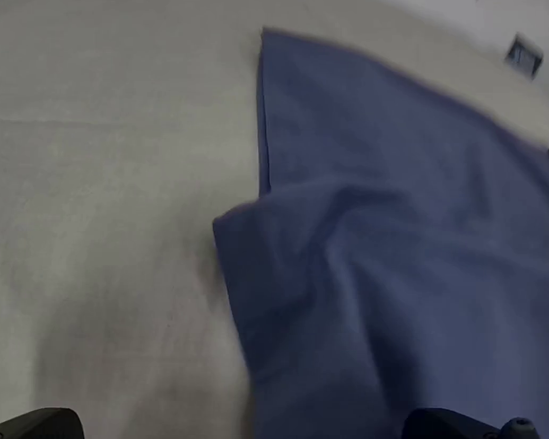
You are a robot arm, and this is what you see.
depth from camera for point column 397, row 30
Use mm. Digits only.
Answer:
335
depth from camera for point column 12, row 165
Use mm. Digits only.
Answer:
126
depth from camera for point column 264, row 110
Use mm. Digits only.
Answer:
172
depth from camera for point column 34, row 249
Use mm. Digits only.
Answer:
106
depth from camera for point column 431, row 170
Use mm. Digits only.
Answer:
175
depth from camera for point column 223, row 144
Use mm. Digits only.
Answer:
153
